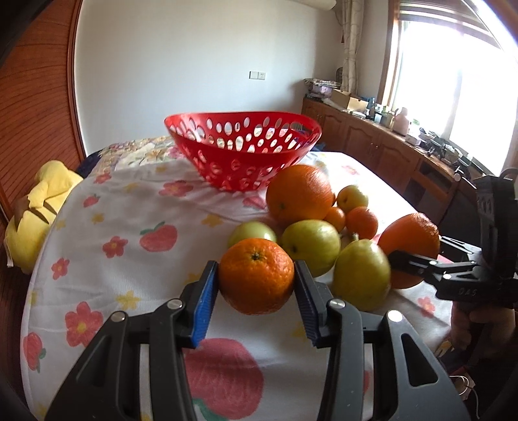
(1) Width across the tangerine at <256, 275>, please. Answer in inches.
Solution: Looks like 1.6 inches.
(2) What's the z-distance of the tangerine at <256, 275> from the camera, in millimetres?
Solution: Approximately 95 millimetres.
